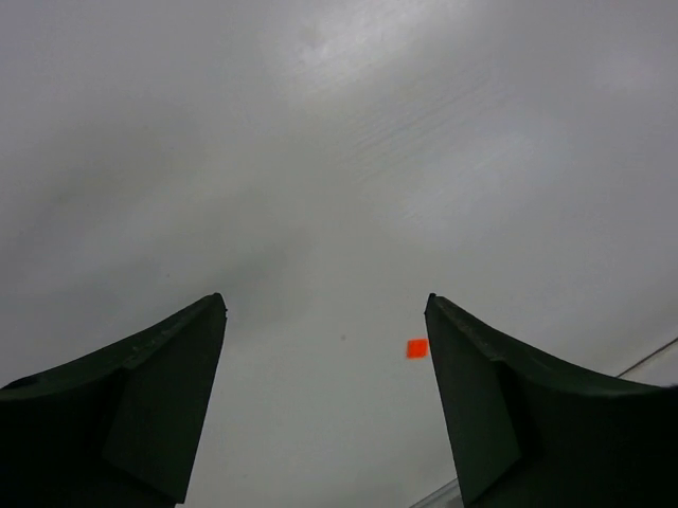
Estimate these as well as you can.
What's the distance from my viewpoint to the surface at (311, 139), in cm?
The camera is 26.1 cm from the surface at (311, 139).
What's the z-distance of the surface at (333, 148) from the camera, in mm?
266 mm.
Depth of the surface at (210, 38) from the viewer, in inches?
9.0 in from the camera.
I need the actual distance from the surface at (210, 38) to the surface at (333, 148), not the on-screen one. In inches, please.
Just about 3.7 in.
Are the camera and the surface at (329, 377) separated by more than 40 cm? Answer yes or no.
no
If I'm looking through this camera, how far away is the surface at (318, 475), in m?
It's 0.360 m away.
